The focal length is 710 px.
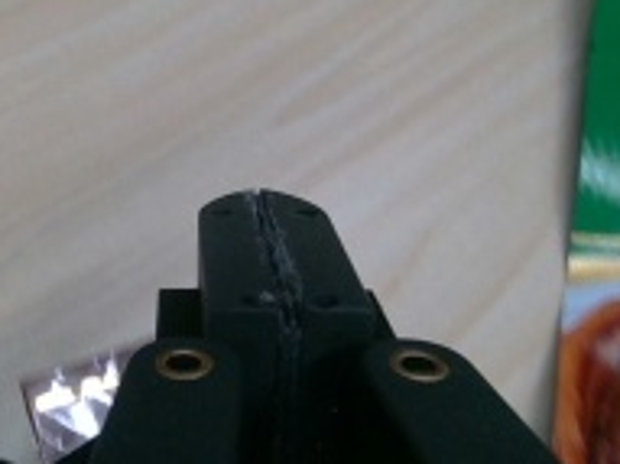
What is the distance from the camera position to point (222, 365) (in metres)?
0.070

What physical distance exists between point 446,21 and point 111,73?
0.106 meters

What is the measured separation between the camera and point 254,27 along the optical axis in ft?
0.690

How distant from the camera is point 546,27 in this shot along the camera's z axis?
234mm

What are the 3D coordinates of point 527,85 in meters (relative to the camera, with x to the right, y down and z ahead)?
(0.062, -0.043, 0.218)

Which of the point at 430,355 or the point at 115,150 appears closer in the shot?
the point at 430,355

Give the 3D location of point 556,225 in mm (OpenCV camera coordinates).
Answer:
(62, -2, 193)

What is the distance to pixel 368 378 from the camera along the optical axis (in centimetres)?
7.1

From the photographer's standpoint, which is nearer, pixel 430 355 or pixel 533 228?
pixel 430 355

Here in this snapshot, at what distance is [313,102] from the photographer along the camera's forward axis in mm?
199

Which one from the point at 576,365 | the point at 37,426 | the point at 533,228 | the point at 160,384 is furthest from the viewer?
the point at 533,228

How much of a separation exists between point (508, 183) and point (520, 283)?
0.030 m

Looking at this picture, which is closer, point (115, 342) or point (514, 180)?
point (115, 342)

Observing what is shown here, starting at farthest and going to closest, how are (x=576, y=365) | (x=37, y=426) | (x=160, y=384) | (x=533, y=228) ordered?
1. (x=533, y=228)
2. (x=576, y=365)
3. (x=37, y=426)
4. (x=160, y=384)

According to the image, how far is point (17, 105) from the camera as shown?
0.180m

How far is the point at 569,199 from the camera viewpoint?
0.650 feet

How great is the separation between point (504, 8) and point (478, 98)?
43 mm

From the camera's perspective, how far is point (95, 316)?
154 millimetres

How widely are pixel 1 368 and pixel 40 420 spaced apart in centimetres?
1.5

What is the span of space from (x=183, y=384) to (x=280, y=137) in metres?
0.131

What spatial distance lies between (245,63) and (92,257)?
0.076 metres

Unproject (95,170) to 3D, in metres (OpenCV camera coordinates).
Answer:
(-0.055, -0.016, 0.174)

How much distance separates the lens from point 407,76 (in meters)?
0.211
